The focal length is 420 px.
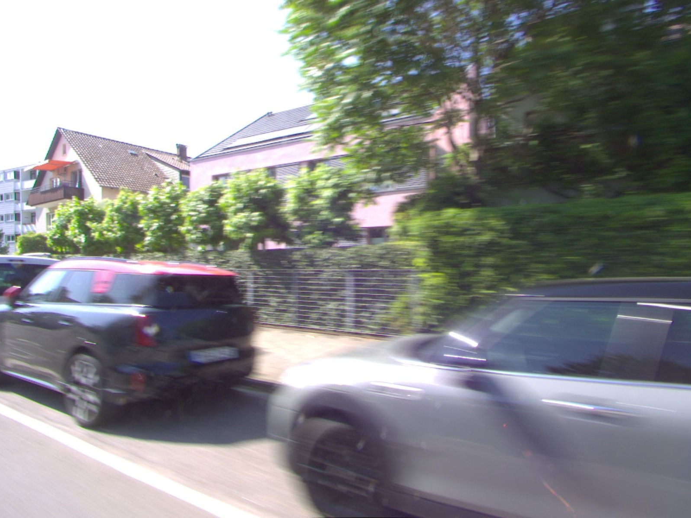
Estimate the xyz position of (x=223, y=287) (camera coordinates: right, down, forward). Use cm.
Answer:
(-138, 31, 486)

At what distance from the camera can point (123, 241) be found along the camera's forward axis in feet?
46.6

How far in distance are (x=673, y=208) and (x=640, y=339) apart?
12.2 feet

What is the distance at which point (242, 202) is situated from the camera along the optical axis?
33.6 feet

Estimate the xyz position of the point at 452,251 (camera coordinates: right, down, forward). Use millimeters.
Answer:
(1823, -132, 7141)

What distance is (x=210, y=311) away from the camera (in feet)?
14.8

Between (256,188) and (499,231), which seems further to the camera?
(256,188)

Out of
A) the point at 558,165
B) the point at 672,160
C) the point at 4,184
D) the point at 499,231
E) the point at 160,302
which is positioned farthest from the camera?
the point at 4,184

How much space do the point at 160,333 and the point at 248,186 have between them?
20.2ft

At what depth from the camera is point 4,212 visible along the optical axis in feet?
195

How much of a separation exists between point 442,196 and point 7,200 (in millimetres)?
69662

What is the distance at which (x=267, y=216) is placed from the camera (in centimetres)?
1039

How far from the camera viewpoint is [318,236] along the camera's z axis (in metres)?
9.21

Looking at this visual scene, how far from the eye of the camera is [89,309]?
4.37m

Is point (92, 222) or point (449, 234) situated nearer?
point (449, 234)

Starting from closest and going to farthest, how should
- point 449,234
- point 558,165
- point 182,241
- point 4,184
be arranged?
point 449,234 < point 558,165 < point 182,241 < point 4,184

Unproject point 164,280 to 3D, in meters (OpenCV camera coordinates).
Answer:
(-1.80, 0.20, 4.30)

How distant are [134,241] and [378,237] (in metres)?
9.48

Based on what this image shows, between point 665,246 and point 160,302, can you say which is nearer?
point 160,302

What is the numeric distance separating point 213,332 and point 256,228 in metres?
5.96

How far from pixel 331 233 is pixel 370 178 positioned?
1.42 m

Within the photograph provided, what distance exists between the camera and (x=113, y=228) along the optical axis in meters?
14.3

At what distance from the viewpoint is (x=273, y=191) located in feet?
33.7
